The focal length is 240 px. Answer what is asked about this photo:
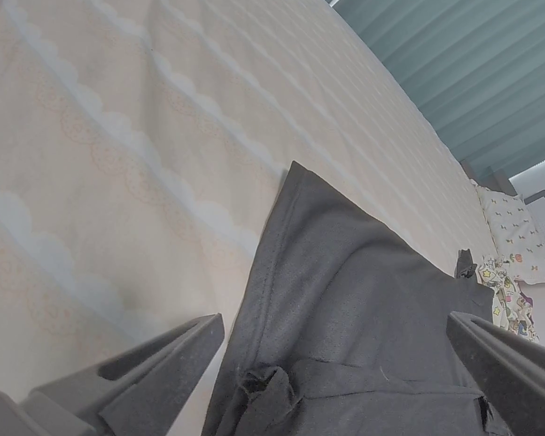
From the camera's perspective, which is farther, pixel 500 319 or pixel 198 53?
pixel 500 319

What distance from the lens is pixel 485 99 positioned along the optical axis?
1052mm

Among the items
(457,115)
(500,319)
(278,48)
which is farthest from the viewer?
(457,115)

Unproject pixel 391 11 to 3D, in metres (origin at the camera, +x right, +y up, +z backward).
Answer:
(0.590, 1.147, -0.957)

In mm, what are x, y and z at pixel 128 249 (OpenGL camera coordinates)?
(-74, -17, -121)

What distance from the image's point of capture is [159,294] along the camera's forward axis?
0.121 m

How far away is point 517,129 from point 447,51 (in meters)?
0.784

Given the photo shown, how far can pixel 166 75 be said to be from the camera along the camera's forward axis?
0.176m

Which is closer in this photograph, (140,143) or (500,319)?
(140,143)

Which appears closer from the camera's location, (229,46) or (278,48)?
(229,46)

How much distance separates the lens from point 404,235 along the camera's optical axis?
0.306 m

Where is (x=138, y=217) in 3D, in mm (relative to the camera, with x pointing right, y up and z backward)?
(-73, 0, -130)

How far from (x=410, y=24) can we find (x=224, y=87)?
1.440 meters

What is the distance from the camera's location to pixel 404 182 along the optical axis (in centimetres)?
39.1

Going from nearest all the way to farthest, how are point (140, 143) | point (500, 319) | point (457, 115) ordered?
point (140, 143) → point (500, 319) → point (457, 115)

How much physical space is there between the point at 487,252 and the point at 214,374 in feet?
3.241

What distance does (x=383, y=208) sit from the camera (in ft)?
0.978

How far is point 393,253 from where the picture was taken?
0.253 m

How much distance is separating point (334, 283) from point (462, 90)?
5.423 feet

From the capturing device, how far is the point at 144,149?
14.5cm

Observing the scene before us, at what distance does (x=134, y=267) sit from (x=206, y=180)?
0.072 metres

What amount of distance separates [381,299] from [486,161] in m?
1.938

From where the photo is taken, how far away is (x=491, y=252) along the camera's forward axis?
74.7 cm
